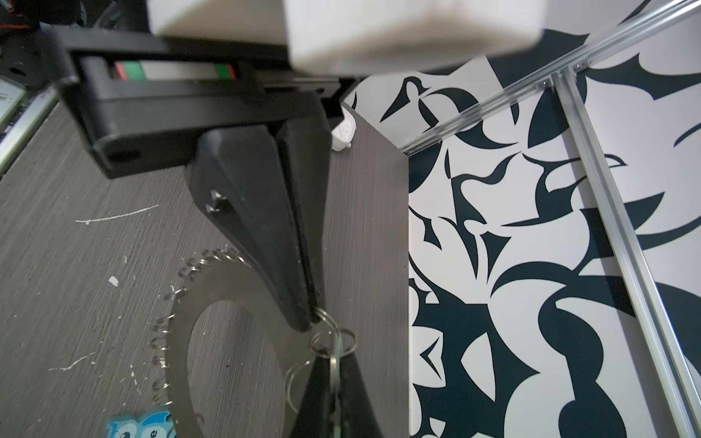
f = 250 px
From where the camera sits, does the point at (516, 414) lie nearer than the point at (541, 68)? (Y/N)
Y.
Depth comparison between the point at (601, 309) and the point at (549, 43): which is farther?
The point at (549, 43).
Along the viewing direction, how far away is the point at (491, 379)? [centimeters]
Approximately 49.7cm.
